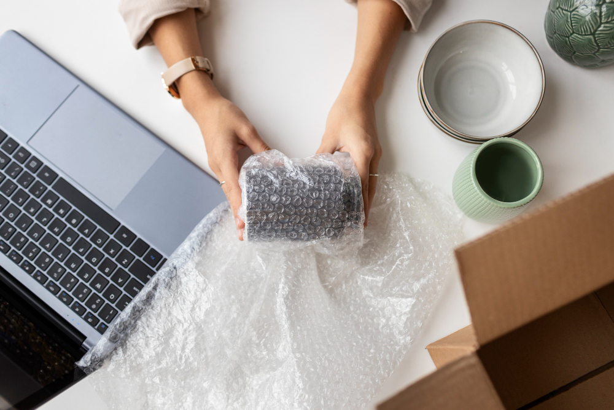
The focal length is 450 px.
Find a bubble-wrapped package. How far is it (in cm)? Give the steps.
Pixel: (301, 201)
Endpoints: (241, 189), (363, 214)
Size in pixels = sqrt((363 - 241)^2 + (214 - 189)^2) = 125 px
Actual size ≈ 11.0 cm
Depth = focal length * actual size / size in pixels = 450 * 11.0 / 125 = 39.6 cm
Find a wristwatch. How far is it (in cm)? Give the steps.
Pixel: (183, 70)
Endpoints: (162, 84), (208, 59)
Size in pixels = sqrt((208 - 162)^2 + (84 - 59)^2) = 52 px
Actual size ≈ 5.8 cm
Depth = focal length * actual size / size in pixels = 450 * 5.8 / 52 = 50.2 cm
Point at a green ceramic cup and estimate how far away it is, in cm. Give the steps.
Pixel: (497, 180)
Endpoints: (458, 207), (536, 153)
Size in pixels = sqrt((536 - 458)^2 + (207 - 153)^2) = 95 px
Actual size ≈ 9.6 cm
Depth = focal length * actual size / size in pixels = 450 * 9.6 / 95 = 45.5 cm
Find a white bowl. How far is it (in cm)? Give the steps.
Pixel: (482, 79)
Endpoints: (423, 63), (542, 96)
Size in pixels = sqrt((542 - 423)^2 + (96 - 63)^2) = 123 px
Actual size ≈ 13.5 cm
Depth = focal length * actual size / size in pixels = 450 * 13.5 / 123 = 49.4 cm
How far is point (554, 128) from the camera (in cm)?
49.1
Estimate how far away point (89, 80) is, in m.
0.507
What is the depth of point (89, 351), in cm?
44.4
